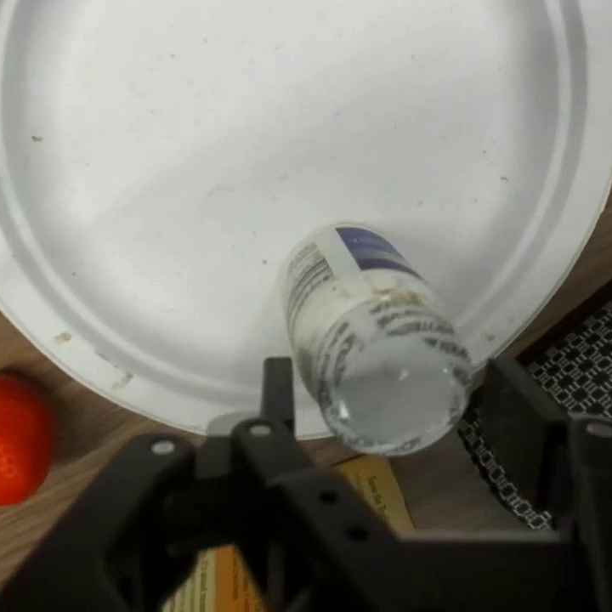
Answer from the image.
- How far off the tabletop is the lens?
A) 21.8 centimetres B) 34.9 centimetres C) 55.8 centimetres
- A
